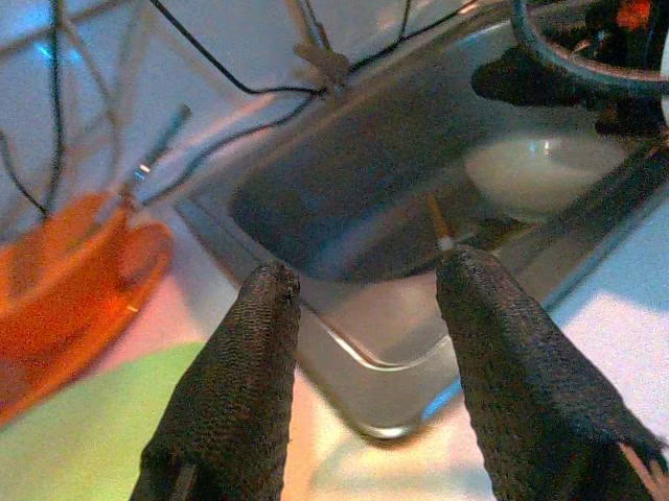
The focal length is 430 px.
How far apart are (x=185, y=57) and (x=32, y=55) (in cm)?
15.4

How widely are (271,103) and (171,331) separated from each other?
0.38 meters

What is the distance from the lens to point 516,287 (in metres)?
0.08

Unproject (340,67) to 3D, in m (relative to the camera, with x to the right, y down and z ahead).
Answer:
(0.003, -0.236, 0.532)

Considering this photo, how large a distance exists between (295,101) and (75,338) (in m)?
0.41

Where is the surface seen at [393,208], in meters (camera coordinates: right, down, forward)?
(0.078, -0.062, 0.593)

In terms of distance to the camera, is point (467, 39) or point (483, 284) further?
point (467, 39)

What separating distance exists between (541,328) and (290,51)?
572mm

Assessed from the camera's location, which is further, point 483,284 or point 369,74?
point 369,74

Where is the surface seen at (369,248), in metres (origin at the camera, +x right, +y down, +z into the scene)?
(0.042, -0.005, 0.567)

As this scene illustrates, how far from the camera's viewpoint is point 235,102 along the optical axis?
1.816ft

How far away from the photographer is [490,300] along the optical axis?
0.07 metres

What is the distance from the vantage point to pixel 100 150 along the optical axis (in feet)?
1.60

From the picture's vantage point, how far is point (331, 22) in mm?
574

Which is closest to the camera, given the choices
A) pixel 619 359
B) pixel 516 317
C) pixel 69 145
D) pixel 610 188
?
pixel 516 317

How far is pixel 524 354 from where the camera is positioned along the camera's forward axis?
0.06 meters

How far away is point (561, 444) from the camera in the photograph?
0.183ft

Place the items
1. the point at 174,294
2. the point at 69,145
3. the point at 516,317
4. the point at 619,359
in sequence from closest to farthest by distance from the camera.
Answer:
the point at 516,317 → the point at 619,359 → the point at 174,294 → the point at 69,145

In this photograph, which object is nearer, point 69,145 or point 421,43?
point 69,145

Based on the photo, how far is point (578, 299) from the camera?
0.20 metres

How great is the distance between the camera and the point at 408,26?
0.64 m

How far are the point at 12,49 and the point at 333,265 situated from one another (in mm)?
399

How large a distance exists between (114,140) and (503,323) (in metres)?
0.53
